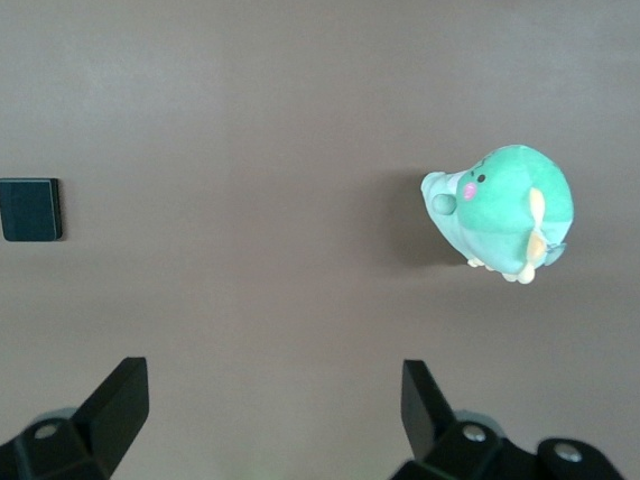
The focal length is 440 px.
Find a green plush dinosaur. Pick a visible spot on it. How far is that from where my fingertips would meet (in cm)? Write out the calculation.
Where the fingertips would meet: at (279, 370), depth ≈ 16.4 cm
Green plush dinosaur: at (502, 211), depth ≈ 39.8 cm
Forward = object depth − fingertip depth = 39.8 − 16.4 = 23.4 cm
Right of the fingertips ≈ 19.0 cm
Down from the fingertips ≈ -6.1 cm
Total distance = √(forward² + right² + down²) = √(23.4² + 19.0² + (-6.1)²) = 30.8 cm
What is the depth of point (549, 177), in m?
0.393
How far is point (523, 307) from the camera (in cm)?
59.5
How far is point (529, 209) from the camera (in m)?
0.387
